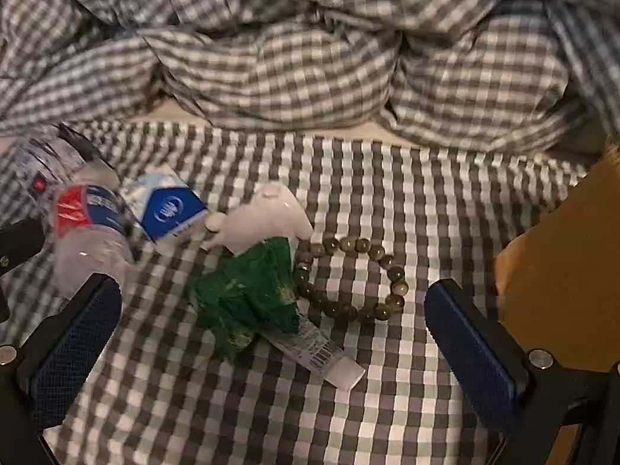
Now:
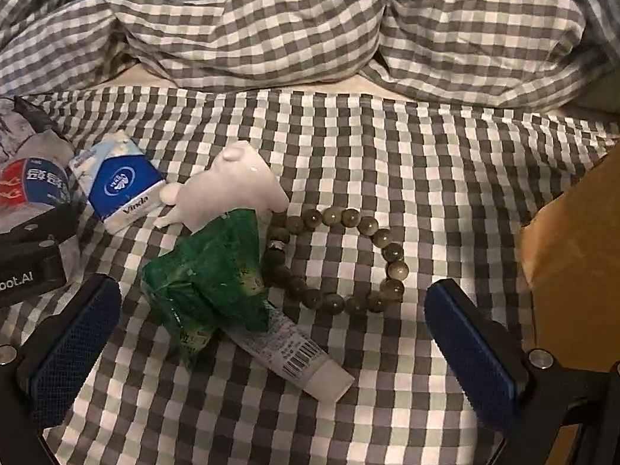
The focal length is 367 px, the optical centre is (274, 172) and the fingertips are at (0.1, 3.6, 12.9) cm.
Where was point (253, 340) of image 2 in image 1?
[286, 341]
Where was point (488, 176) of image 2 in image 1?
[477, 212]
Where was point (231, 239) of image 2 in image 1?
[270, 261]
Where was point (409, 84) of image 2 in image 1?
[414, 131]
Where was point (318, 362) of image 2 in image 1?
[336, 358]
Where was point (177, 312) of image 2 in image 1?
[228, 318]
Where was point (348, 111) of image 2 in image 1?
[361, 155]
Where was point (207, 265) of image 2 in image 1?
[253, 281]
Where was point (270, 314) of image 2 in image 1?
[299, 320]
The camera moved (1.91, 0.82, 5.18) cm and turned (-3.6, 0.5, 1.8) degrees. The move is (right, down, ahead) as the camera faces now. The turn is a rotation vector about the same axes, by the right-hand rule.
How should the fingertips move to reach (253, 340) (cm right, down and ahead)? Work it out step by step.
In image 1: (286, 341)
Lens distortion: too large to triangulate
Depth by eye ≈ 17.2 cm
Right of the camera ≈ -1.1 cm
Down from the camera ≈ 8.5 cm
Offset = (right, down, depth) - fingertips = (-1.1, 8.5, 17.2) - (0.1, 3.6, 12.9) = (-1.2, 4.9, 4.3) cm
Between the fingers? no
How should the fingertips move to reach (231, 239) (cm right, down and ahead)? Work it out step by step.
In image 1: (270, 261)
Lens distortion: small
Corrected for the turn = (270, 261) rotated by (3.6, -0.5, -1.8) degrees = (269, 237)
Disparity in x = 269 - 231 = 38 px
Pixels from centre = 269 - 274 = -5 px
Depth = (focal length * move right - pixels from centre * move ahead) / disparity = (367 * 1.91 - (-5) * 5.18) / 38 = (700.97 - (-25.9)) / 38 = 726.87 / 38 = 19.1 cm
Right of the camera = (x - centre x) * depth / focal length = (231 - 274) * 19.1 / 367 = -2.2 cm
Down from the camera = (y - centre y) * depth / focal length = (239 - 172) * 19.1 / 367 = 3.5 cm
Offset = (right, down, depth) - fingertips = (-2.2, 3.5, 19.1) - (0.1, 3.6, 12.9) = (-2.3, -0.1, 6.2) cm
Between the fingers? no
